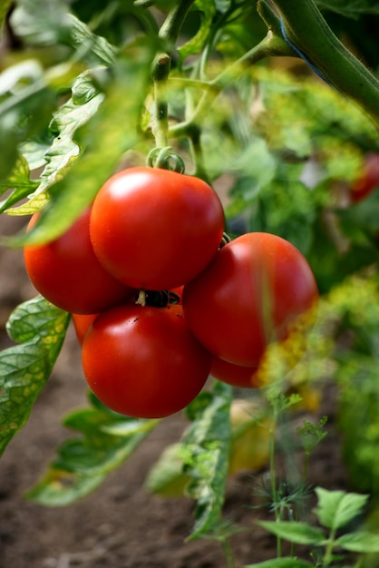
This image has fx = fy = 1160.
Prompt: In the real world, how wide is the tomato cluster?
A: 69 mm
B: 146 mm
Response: B

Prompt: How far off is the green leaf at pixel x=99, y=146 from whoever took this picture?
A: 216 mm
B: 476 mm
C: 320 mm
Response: B

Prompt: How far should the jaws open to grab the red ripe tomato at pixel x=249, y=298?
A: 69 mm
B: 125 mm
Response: A

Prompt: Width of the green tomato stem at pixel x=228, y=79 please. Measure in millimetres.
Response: 9 mm.

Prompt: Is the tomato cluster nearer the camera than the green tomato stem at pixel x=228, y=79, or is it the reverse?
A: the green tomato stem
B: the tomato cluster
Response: B

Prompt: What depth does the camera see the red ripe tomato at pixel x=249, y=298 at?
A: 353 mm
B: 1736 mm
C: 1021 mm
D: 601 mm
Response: D

